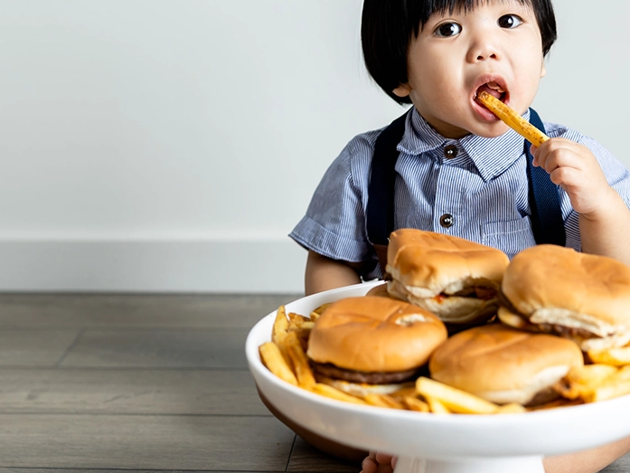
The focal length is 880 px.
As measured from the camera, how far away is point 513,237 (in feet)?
3.70

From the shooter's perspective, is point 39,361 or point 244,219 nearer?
point 39,361

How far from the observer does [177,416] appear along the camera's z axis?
1.26 m

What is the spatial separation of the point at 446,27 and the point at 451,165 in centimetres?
19

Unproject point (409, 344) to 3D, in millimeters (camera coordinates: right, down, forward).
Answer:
(69, 79, 646)

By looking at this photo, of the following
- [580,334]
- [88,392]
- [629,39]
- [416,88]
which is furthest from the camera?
[629,39]

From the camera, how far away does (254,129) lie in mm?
1847

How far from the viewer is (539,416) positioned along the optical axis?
590 millimetres

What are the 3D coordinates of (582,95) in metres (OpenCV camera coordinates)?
(0.53, -0.28, 1.76)

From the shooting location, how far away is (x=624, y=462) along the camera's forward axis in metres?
1.07

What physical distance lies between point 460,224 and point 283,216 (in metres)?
0.79

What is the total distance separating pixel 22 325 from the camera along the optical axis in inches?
67.4

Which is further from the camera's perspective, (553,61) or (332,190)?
(553,61)

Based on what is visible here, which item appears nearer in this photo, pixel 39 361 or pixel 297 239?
pixel 297 239

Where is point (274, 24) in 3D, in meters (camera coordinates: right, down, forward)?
(-0.08, -0.43, 1.79)

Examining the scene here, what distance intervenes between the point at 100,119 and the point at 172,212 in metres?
0.24

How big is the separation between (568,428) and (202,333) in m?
1.12

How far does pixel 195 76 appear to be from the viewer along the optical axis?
183cm

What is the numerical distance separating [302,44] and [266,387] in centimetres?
122

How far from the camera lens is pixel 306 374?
0.67 m

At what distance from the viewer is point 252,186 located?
74.1 inches

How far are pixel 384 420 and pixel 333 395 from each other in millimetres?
51

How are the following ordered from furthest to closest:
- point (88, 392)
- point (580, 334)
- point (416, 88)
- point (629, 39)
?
point (629, 39) > point (88, 392) > point (416, 88) > point (580, 334)
